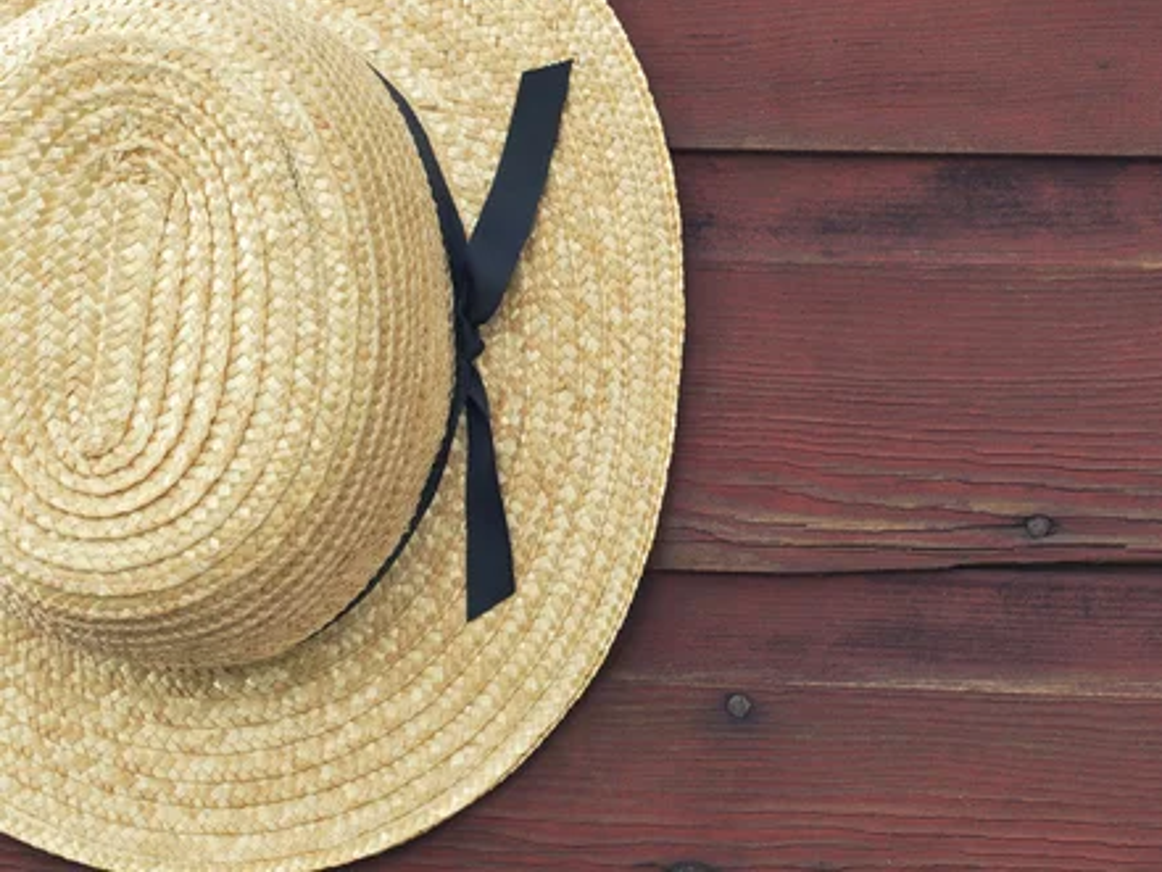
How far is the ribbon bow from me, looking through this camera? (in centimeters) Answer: It's 89.5 cm away.
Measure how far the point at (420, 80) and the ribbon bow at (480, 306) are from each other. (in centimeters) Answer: Looks like 8.4 cm.
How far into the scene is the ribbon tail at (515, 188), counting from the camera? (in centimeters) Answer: Approximately 90.7 cm.
